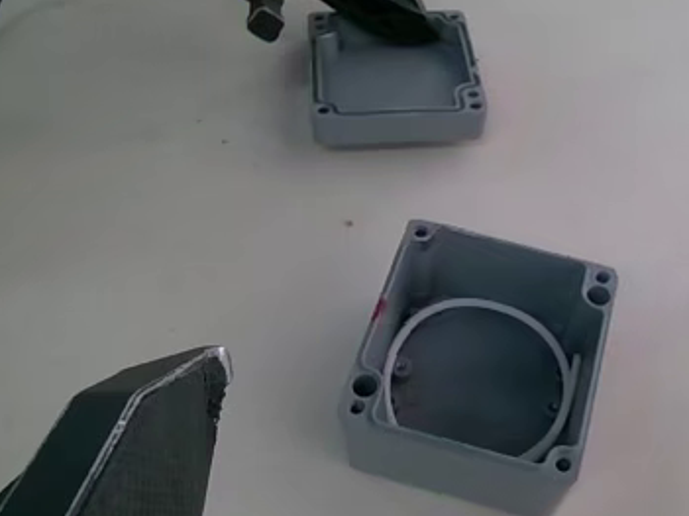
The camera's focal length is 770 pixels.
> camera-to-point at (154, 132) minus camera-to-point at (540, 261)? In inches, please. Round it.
4 inches.
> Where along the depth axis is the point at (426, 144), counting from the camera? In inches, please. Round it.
13 inches.
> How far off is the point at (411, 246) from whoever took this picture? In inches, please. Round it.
9 inches.
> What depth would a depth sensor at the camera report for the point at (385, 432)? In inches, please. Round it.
8 inches.
